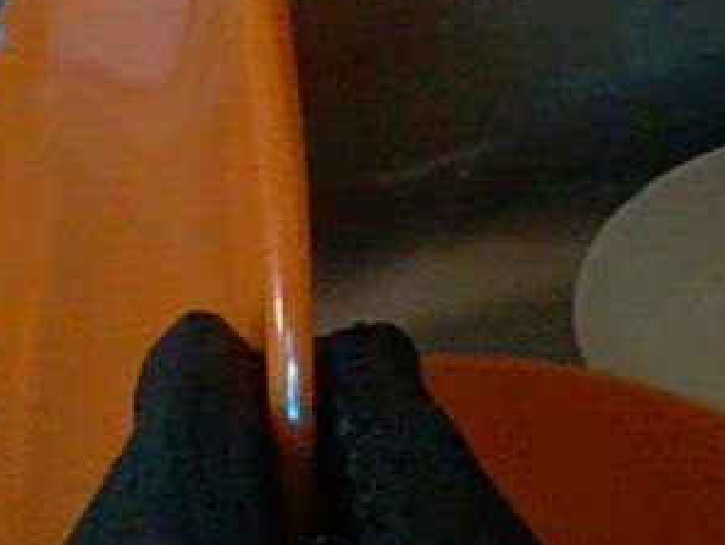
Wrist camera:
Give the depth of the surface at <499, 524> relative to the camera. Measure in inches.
2.7 inches.
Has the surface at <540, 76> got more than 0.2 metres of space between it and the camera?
Yes.
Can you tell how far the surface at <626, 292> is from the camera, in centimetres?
33.8 centimetres.
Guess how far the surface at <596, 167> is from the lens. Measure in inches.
15.7 inches.
